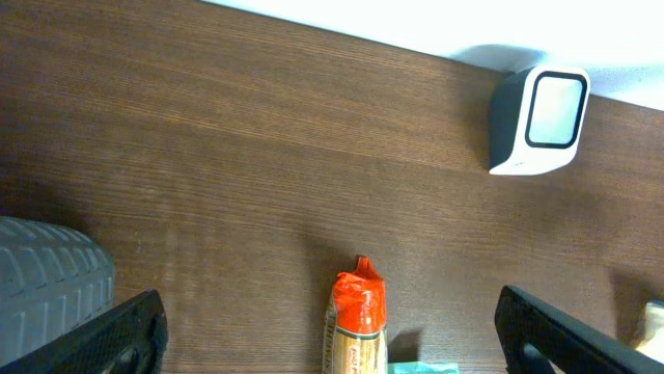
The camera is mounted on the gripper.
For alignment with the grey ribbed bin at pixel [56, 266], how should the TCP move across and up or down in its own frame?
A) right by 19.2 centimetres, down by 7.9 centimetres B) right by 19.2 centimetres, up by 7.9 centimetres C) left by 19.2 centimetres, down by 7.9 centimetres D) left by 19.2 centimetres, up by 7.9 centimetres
C)
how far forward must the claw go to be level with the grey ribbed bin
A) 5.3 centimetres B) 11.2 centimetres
B)
